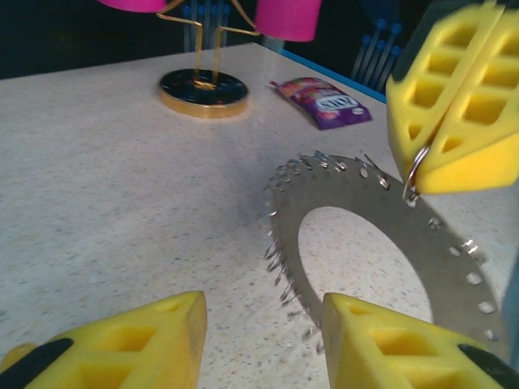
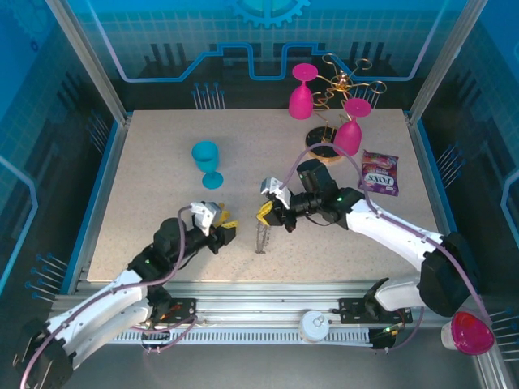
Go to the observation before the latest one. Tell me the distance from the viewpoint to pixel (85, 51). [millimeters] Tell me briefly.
Close to 557 mm.
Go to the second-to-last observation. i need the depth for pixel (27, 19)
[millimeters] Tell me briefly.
Pixel (27, 19) sits about 475 mm away.
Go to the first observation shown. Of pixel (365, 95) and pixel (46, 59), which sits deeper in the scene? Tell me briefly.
Pixel (365, 95) lies farther out.
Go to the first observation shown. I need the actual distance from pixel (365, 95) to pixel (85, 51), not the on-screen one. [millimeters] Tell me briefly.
Around 564 mm.
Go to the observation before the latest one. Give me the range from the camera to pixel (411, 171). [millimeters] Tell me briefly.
It's about 109 mm away.
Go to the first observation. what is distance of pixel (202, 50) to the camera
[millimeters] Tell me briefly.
Looks like 738 mm.
